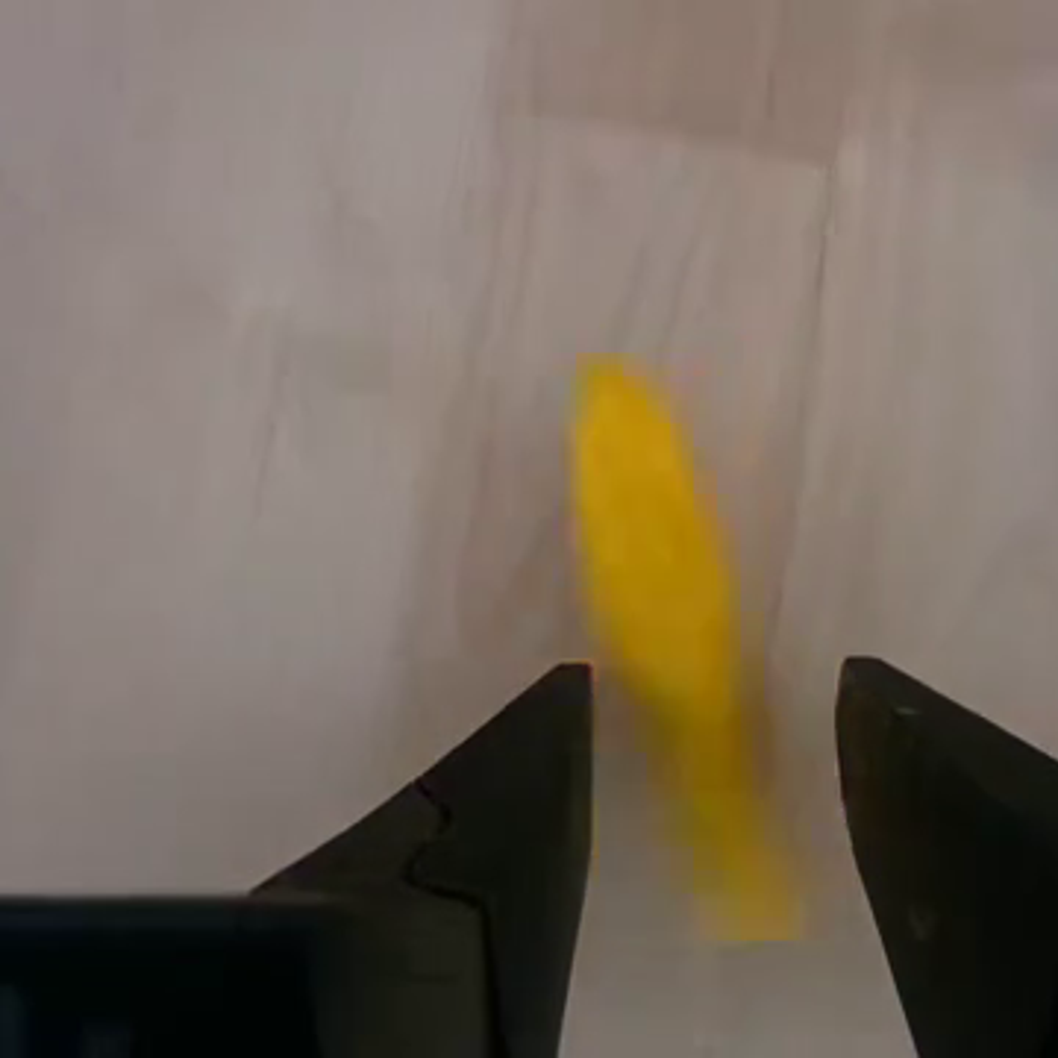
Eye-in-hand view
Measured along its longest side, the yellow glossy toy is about 0.07 meters.
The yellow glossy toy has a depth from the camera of 0.12 meters.
